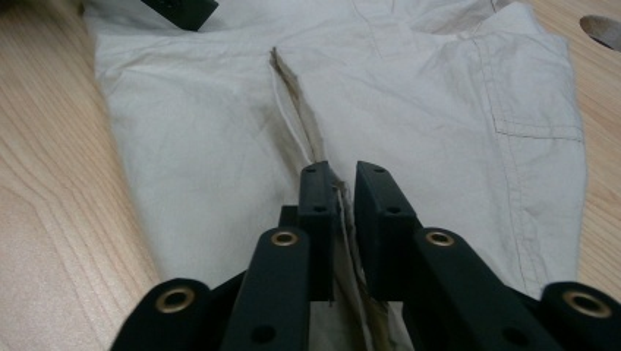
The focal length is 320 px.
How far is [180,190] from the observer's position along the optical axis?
109 millimetres

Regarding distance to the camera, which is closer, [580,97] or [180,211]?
[180,211]

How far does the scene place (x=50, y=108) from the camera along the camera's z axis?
0.14m

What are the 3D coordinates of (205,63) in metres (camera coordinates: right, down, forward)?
(-0.049, -0.054, 0.151)

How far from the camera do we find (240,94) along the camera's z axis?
13.3cm

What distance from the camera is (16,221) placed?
0.364 ft

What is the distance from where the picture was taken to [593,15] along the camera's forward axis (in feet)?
0.85

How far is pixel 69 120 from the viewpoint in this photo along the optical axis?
0.14 m

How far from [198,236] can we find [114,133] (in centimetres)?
6.3

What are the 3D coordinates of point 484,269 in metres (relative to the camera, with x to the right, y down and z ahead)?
(0.033, 0.018, 0.060)

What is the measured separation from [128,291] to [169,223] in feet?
0.09

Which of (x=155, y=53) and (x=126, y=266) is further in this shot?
(x=155, y=53)

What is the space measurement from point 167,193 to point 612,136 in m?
0.23

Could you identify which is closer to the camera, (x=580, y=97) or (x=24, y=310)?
(x=24, y=310)

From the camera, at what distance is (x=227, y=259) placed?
0.10m

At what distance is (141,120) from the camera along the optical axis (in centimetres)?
12.9

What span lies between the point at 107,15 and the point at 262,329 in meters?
0.19
